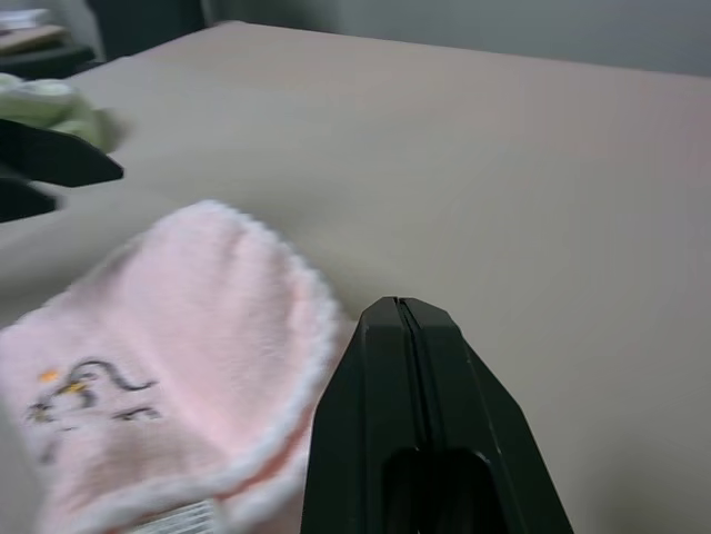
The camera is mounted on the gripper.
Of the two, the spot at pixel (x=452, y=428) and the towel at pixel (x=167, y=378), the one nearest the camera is the spot at pixel (x=452, y=428).
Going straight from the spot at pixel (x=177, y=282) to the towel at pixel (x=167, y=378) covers 4.1 cm.
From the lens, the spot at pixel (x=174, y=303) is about 18.9 cm away.
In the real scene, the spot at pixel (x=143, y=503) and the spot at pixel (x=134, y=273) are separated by 11.5 cm, point to point.
